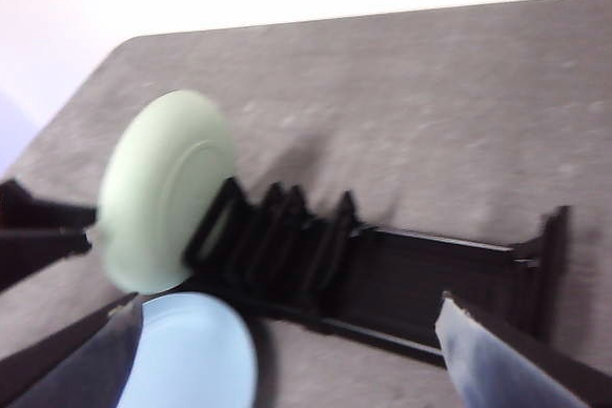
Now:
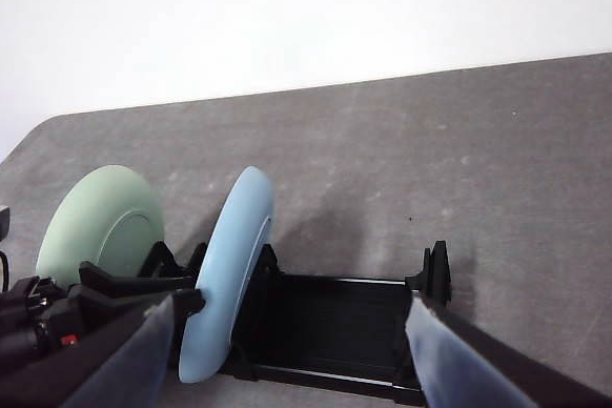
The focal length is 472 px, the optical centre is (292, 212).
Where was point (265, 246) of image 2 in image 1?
[345, 191]
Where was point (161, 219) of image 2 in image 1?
[233, 153]
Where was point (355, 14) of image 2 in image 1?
out of view
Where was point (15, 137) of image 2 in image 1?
[95, 57]
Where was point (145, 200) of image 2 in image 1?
[219, 131]
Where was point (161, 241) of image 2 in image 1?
[231, 177]
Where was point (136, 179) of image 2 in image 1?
[207, 107]
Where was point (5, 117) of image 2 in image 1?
[86, 36]
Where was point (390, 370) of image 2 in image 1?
hidden
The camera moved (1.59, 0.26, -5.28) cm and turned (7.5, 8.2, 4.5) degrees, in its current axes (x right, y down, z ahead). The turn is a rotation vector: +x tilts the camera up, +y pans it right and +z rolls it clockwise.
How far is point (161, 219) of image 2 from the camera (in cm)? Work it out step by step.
Same point in image 1: (233, 153)
Lens distortion: small
Corrected for the turn = (233, 153) rotated by (-7.5, -8.2, -4.5) degrees = (161, 222)
Disparity in y = 222 - 219 = 3 px, too small to triangulate
Depth by eye: about 53.6 cm
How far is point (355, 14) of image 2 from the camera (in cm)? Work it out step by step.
Same point in image 1: out of view, so can't triangulate
Depth by eye: about 69.8 cm
